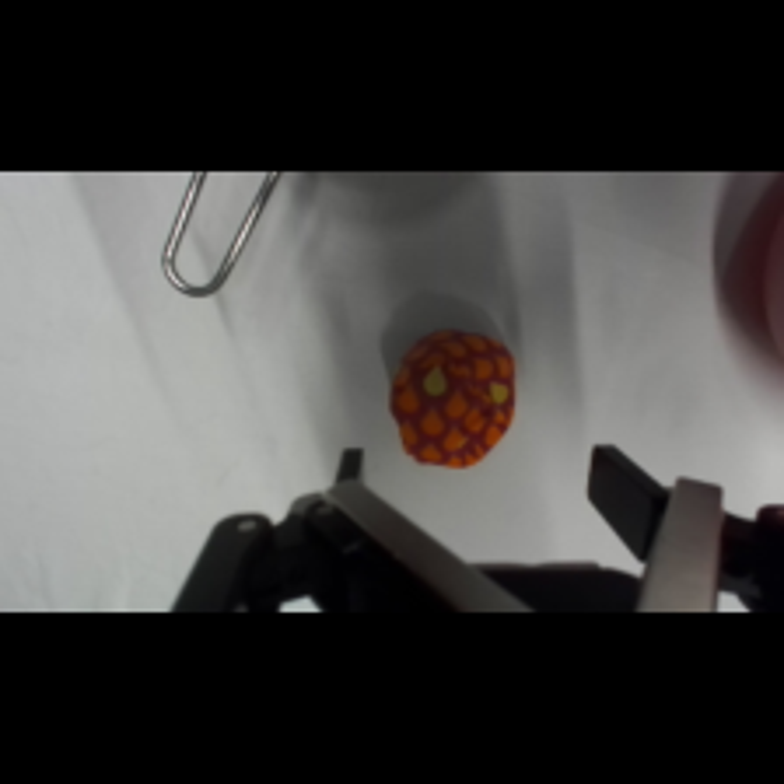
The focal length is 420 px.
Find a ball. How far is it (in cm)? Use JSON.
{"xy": [453, 400], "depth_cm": 19.2}
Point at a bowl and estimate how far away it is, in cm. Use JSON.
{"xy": [761, 264], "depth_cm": 21.9}
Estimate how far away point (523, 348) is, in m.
0.24
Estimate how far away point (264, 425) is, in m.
0.26
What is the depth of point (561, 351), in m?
0.24
